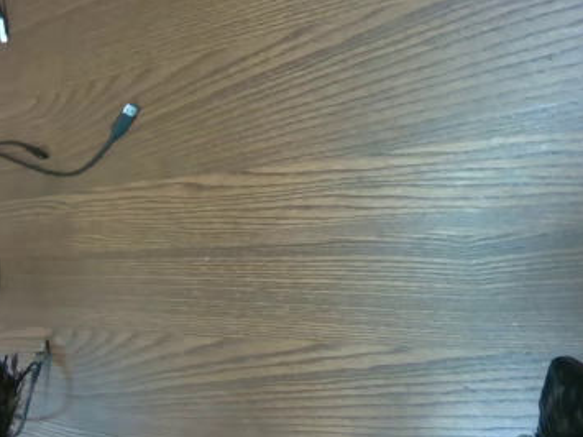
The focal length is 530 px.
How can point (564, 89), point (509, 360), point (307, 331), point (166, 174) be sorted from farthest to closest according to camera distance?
point (166, 174), point (307, 331), point (509, 360), point (564, 89)

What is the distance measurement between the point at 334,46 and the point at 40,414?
0.579 m

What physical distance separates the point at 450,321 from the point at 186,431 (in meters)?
0.310

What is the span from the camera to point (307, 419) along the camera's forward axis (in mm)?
503

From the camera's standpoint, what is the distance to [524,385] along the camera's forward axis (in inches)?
16.21

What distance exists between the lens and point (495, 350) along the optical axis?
0.419 metres

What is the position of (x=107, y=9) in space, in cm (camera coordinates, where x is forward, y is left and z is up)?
(57.0, 20.3, 23.1)

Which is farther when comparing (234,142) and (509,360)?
(234,142)

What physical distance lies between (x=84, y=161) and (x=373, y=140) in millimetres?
345

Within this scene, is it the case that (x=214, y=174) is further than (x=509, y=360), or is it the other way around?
(x=214, y=174)

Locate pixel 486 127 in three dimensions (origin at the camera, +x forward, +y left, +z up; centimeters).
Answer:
(40.5, -14.9, 7.0)

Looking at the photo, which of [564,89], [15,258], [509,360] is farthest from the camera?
[15,258]

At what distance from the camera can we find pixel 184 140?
53.8 cm

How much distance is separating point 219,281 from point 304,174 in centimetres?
14.3

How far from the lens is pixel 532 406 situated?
411mm

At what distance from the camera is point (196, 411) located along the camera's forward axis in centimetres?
56.4

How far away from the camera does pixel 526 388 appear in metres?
0.412

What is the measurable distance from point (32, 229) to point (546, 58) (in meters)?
0.593

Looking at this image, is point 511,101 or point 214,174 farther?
point 214,174

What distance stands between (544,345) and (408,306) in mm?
104

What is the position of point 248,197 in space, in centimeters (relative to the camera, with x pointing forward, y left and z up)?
(50.9, 4.1, 2.0)

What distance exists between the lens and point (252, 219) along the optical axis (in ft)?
1.670

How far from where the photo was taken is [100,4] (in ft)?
1.882
